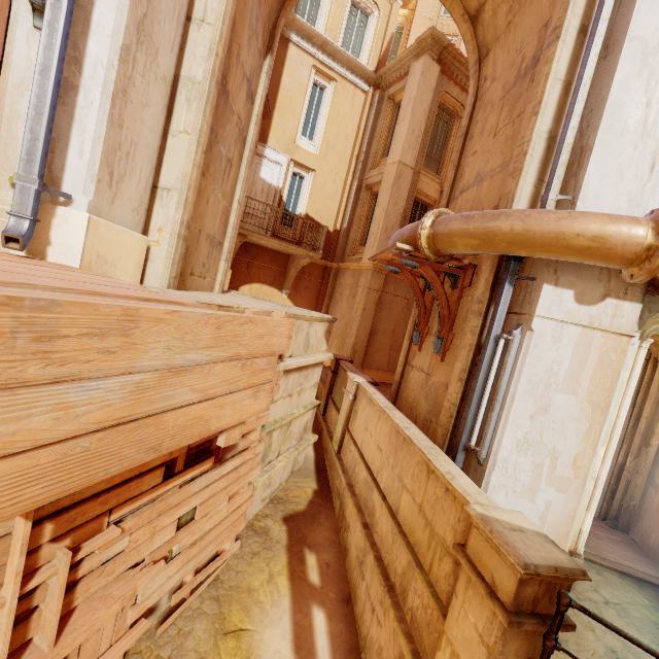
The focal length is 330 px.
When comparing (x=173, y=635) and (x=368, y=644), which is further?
(x=368, y=644)

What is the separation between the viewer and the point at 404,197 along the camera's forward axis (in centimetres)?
1270

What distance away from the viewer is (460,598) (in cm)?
296

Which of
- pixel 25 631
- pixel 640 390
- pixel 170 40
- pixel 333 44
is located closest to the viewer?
pixel 25 631

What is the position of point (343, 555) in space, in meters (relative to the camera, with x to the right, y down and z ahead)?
(0.26, 4.19, 6.11)

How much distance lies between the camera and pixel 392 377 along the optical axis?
47.2 ft

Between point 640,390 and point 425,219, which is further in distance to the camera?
point 640,390

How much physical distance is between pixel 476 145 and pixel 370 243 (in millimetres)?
7018

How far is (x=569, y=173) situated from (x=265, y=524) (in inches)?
293

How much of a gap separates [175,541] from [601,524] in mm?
7063

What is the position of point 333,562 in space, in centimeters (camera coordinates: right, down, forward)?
(6, 418, 591)

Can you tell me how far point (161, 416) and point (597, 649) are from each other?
190 inches

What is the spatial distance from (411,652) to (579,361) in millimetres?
3632

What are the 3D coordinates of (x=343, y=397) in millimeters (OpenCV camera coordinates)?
(366, 1801, 8664)

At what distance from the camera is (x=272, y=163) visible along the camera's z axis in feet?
43.7

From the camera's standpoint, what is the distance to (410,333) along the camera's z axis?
6.86m

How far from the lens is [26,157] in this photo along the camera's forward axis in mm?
2377

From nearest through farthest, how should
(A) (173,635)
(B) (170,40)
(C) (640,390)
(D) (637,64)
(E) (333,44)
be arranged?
(B) (170,40) < (D) (637,64) < (A) (173,635) < (C) (640,390) < (E) (333,44)

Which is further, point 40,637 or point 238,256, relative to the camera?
point 238,256

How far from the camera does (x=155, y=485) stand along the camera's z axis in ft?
11.2

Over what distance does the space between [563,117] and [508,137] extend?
2.64 ft

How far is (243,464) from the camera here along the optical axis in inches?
200

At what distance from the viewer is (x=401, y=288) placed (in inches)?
541
